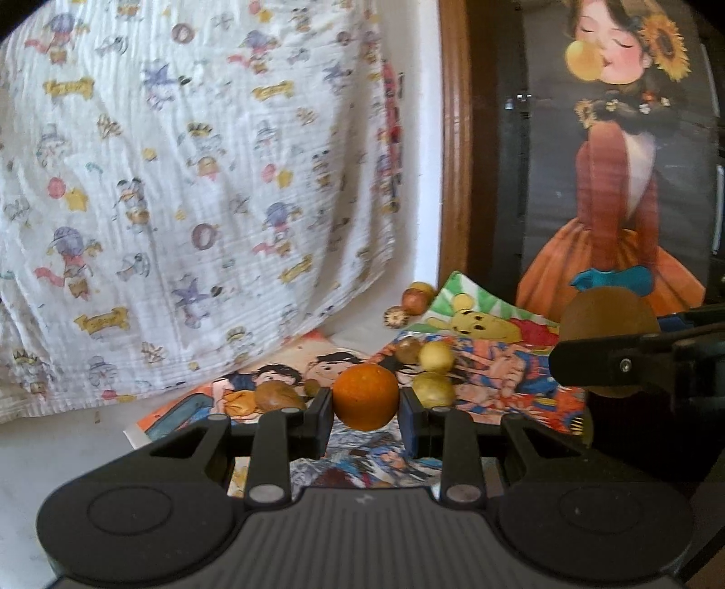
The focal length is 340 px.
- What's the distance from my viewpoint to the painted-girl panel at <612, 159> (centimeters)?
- 64.4cm
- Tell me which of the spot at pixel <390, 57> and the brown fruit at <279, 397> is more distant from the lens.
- the spot at pixel <390, 57>
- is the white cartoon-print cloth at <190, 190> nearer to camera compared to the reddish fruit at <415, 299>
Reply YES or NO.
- YES
